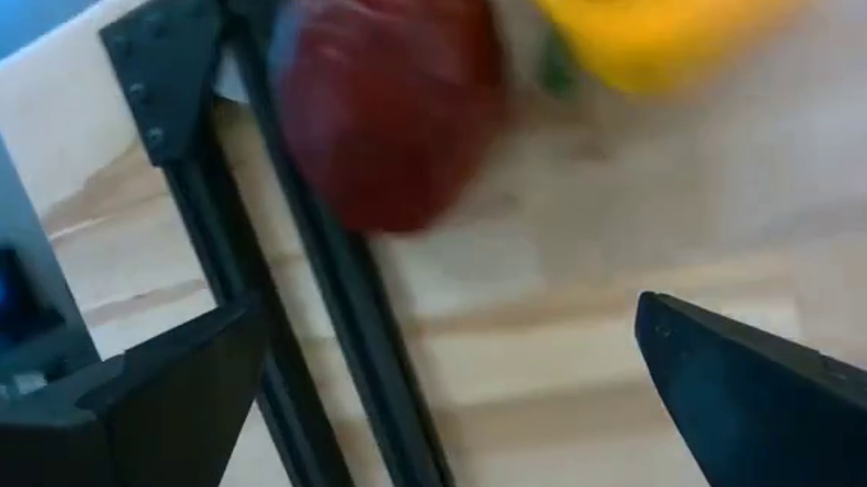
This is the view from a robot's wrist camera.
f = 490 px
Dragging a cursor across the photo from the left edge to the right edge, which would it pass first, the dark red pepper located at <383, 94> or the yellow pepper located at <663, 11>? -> the dark red pepper
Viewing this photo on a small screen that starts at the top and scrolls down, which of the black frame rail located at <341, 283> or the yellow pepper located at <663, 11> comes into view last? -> the black frame rail
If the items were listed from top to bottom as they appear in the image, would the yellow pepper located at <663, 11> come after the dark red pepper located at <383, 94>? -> no
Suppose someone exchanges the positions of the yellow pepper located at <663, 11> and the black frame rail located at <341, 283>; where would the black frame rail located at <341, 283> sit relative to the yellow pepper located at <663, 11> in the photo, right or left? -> right
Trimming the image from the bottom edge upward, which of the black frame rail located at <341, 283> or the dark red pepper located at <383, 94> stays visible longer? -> the dark red pepper
